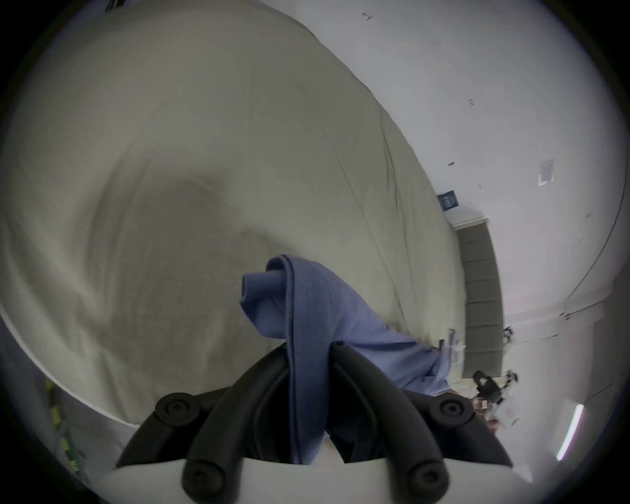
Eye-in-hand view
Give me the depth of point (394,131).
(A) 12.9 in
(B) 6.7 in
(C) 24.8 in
C
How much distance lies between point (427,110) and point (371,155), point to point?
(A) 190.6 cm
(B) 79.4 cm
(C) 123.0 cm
B
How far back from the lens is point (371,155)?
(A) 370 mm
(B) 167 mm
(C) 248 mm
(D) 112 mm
A
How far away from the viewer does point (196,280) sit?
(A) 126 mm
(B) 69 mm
A
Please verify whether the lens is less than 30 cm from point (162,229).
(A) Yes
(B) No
A
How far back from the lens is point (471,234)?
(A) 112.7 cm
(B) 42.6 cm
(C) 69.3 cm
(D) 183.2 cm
A
